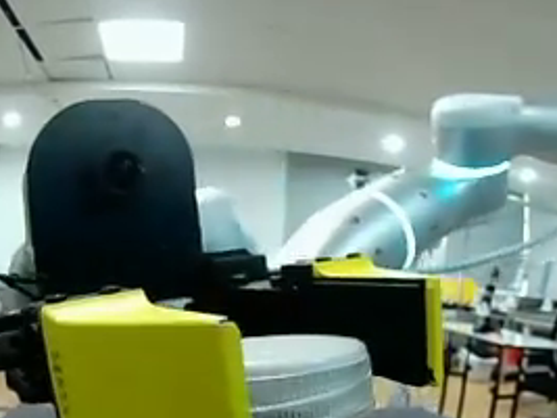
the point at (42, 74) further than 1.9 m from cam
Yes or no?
yes
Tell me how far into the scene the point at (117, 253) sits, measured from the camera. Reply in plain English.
The picture puts the point at (117, 253) at a depth of 0.18 m.
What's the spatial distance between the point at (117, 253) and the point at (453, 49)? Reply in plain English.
In the real scene, the point at (117, 253) and the point at (453, 49) are separated by 2.72 m, point to point.
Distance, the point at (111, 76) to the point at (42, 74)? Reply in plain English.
Between the point at (111, 76) and the point at (42, 74), the distance is 0.49 m.
